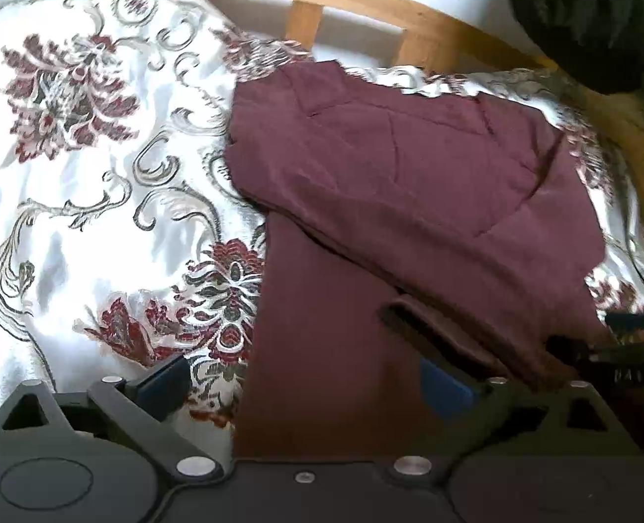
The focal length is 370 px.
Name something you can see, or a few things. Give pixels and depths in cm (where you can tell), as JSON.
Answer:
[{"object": "floral bedspread", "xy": [54, 177], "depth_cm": 21.6}, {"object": "black padded jacket", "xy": [612, 4]}]

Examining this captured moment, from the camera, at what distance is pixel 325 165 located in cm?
31.2

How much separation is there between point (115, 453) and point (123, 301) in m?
0.15

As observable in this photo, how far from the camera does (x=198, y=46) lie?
39.1cm

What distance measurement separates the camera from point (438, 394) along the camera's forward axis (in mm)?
121

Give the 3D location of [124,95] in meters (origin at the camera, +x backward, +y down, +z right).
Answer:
(-0.299, -0.166, -0.192)

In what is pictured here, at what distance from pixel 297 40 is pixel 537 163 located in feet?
1.26

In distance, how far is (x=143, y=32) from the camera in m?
0.34

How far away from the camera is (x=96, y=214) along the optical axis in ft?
0.72

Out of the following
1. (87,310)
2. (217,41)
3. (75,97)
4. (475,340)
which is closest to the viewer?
(87,310)

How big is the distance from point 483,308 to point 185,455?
0.22 metres

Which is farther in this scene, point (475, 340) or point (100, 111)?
point (100, 111)

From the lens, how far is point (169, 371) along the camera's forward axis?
0.12m

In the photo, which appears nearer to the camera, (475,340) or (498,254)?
(475,340)

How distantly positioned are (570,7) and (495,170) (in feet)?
0.83

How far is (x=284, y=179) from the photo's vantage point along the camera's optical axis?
0.947 feet

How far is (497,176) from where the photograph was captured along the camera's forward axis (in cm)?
38.7

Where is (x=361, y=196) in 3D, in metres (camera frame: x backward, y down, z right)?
(-0.303, -0.054, 0.033)
